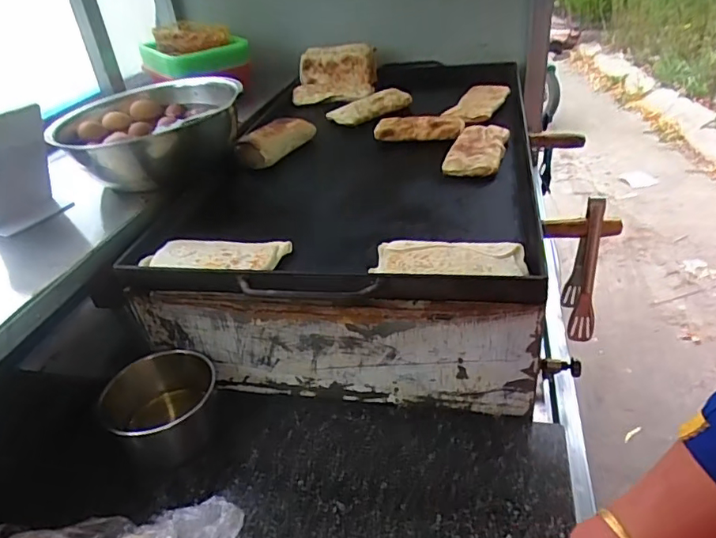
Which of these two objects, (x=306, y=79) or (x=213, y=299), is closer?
(x=213, y=299)

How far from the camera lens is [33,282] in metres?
0.717

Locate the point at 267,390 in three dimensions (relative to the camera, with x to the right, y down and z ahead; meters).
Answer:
(-0.121, 0.162, 0.708)

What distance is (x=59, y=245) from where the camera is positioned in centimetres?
76.1

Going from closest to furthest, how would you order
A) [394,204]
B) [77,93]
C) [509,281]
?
[509,281]
[394,204]
[77,93]

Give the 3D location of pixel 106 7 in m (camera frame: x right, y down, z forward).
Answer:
(-0.589, -0.611, 1.242)

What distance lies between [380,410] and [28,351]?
0.572 meters

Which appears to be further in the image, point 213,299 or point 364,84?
point 364,84

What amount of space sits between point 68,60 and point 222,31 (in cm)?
31.3

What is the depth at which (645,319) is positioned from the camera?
1.914 meters

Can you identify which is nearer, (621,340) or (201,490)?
(201,490)

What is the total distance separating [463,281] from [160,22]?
1.039m

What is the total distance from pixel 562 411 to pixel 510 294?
0.266 m

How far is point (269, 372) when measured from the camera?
0.683 m

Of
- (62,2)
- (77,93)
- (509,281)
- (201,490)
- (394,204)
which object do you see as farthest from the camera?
(77,93)

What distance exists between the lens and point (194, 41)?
1.050 metres

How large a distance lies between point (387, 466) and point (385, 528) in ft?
0.243

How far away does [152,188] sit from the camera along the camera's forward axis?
0.760 meters

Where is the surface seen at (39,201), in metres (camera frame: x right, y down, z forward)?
(-0.440, -0.093, 0.734)

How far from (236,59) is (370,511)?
0.874m

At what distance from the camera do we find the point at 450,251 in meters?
0.595

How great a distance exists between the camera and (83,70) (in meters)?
1.073

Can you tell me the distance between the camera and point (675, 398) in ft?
5.272
